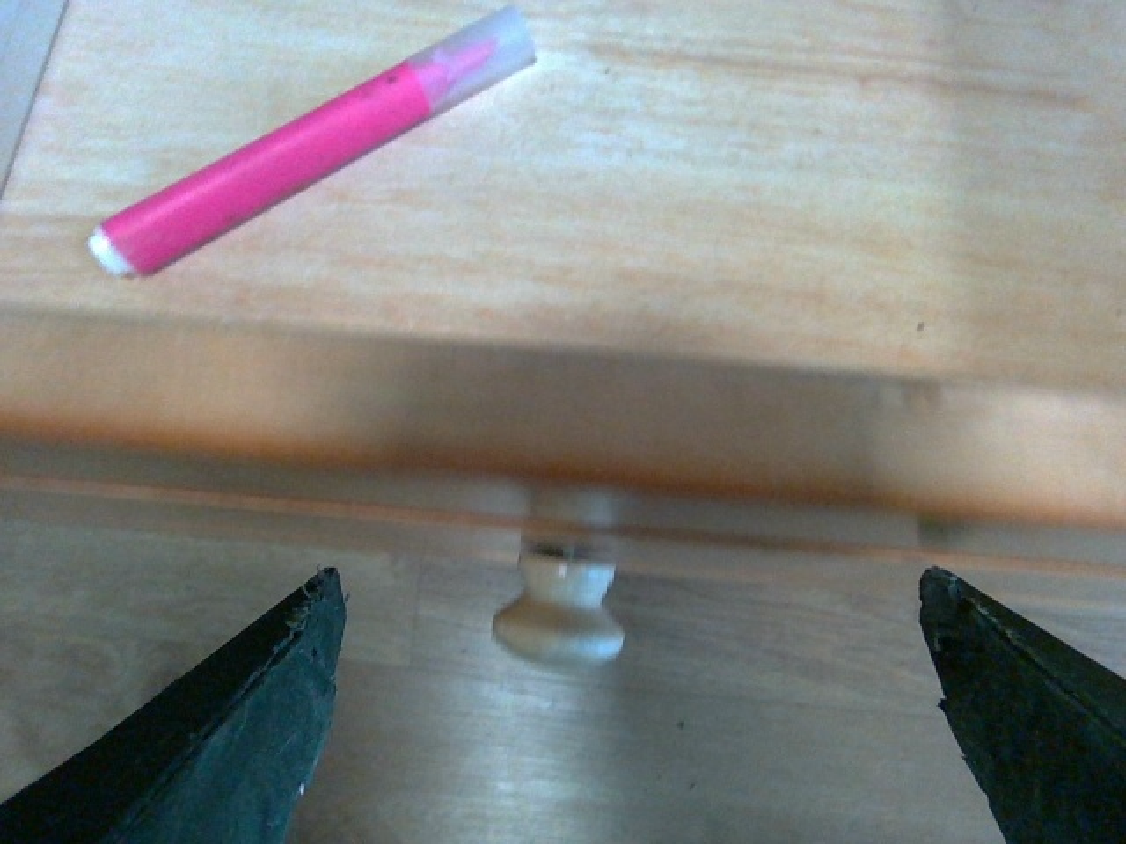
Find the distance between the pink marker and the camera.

Its depth is about 7.0 in.

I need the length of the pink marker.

Around 5.1 in, longest side.

